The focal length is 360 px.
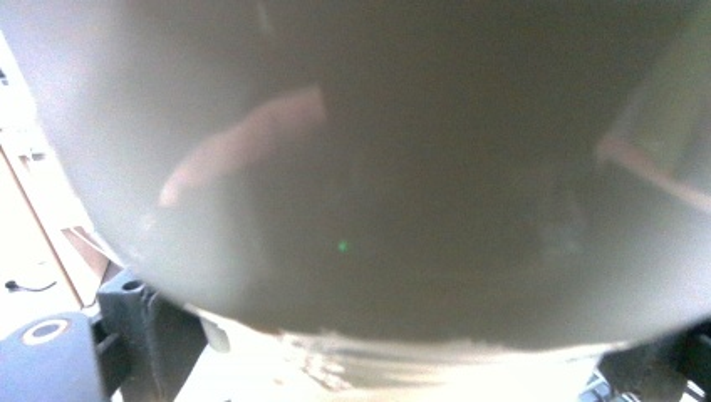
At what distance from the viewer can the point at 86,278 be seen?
1337 millimetres

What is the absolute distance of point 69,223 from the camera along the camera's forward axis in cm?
123.2

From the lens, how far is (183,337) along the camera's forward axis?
0.08 meters

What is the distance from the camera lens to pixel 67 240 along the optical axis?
4.095 feet

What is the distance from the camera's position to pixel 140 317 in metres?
0.07

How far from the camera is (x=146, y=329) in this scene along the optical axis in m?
0.07

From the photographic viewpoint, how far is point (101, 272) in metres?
1.42
